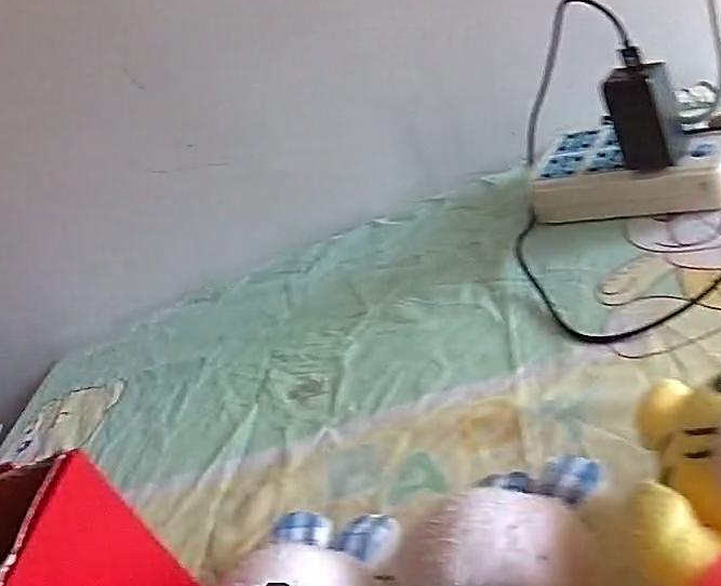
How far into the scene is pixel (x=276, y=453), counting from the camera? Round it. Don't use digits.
fifty-three centimetres
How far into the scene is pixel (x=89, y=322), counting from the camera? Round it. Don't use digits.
eighty-eight centimetres
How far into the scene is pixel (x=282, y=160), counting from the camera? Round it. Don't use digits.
seventy-five centimetres
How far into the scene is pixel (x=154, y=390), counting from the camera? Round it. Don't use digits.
seventy centimetres
